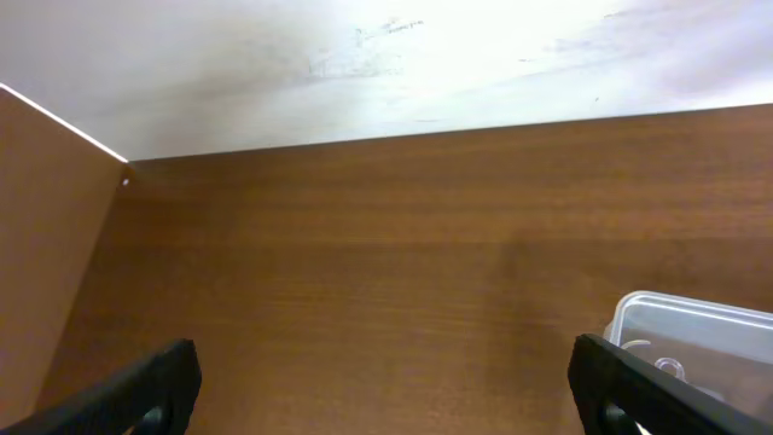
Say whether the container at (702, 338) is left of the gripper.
no
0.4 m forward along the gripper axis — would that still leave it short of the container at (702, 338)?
no
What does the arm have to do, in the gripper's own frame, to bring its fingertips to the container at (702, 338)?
right 0.269 m, down 0.166 m and forward 0.183 m
